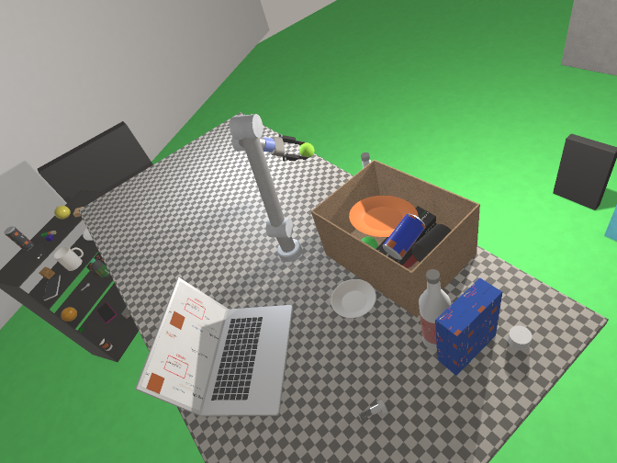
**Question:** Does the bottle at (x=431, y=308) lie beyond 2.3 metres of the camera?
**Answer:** no

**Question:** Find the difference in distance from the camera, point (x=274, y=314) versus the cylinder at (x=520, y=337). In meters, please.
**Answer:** ~0.273 metres

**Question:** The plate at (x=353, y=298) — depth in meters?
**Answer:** ~1.266 metres

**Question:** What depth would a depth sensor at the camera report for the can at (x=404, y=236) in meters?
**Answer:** ~1.102 metres

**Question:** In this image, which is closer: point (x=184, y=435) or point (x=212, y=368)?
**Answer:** point (x=212, y=368)

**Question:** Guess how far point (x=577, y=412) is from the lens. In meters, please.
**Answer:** ~1.633 metres

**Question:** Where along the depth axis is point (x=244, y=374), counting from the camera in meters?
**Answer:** ~1.174 metres

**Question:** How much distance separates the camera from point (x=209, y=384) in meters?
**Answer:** ~1.181 metres

